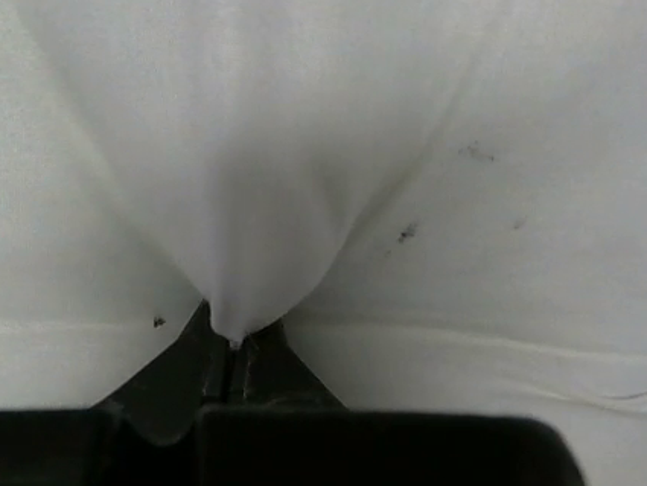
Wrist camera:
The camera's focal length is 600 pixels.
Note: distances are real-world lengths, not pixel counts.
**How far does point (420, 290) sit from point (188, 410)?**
~88mm

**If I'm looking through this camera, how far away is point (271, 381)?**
~91mm

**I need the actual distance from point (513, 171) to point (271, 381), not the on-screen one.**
~81mm

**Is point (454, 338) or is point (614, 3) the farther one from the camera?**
Point (454, 338)

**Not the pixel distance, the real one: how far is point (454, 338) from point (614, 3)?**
~88mm

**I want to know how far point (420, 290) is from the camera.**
~155mm

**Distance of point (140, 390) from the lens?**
~86mm

